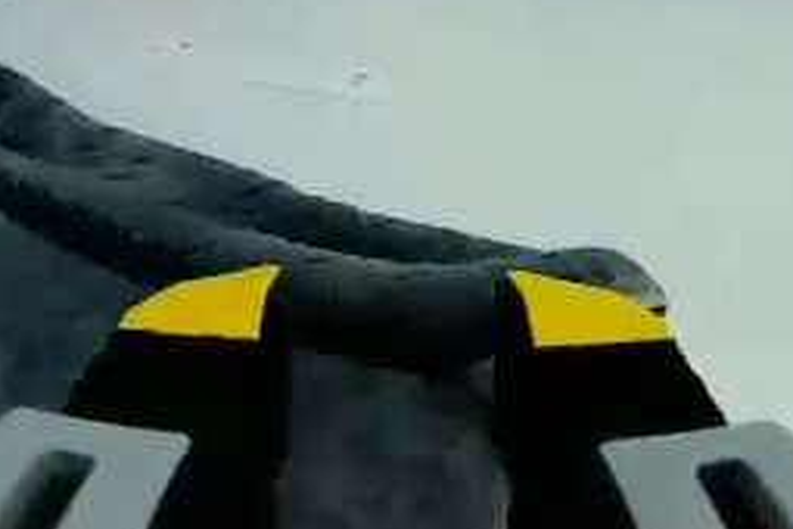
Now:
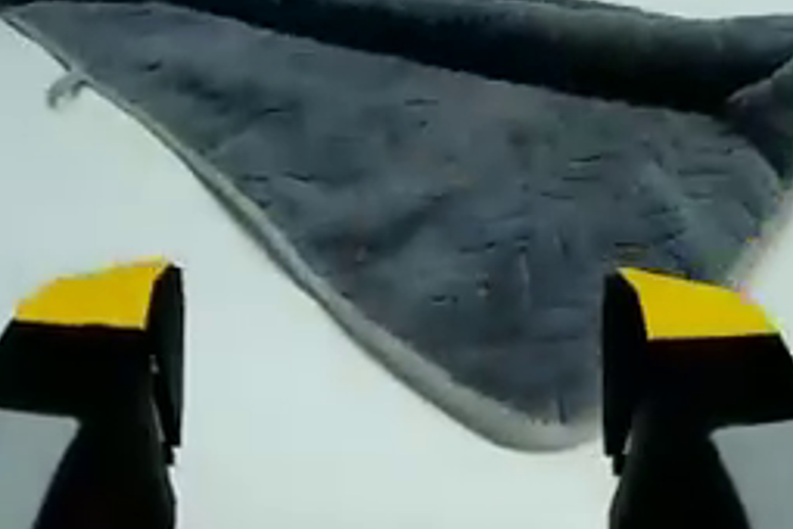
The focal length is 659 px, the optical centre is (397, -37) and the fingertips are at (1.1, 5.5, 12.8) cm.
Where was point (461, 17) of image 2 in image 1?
[168, 240]
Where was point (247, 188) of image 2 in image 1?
out of view
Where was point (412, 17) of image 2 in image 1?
[119, 228]
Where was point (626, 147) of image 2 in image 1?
[316, 434]
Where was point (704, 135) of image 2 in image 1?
[427, 416]
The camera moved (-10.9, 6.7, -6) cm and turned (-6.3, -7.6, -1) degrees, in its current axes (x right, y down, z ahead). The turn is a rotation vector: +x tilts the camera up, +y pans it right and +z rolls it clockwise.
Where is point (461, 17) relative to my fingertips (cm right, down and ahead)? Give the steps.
Same point in image 1: (168, 240)
Lens distortion: too large to triangulate
Depth ≈ 36.9 cm
Right of the camera = (x - centre x) × depth / focal length = (461 - 397) × 36.9 / 659 = 3.6 cm
Down from the camera = (y - centre y) × depth / focal length = (17 - (-37)) × 36.9 / 659 = 3.0 cm
Offset = (right, down, depth) - fingertips = (3.6, 3.0, 36.9) - (1.1, 5.5, 12.8) = (2.5, -2.5, 24.1) cm
Between the fingers? no
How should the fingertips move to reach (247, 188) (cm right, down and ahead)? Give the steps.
Same point in image 1: out of view, so can't triangulate
Depth ≈ 27.4 cm
Right of the camera ≈ -6.6 cm
Down from the camera ≈ 10.0 cm
Offset = (right, down, depth) - fingertips = (-6.6, 10.0, 27.4) - (1.1, 5.5, 12.8) = (-7.7, 4.5, 14.6) cm
Between the fingers? no
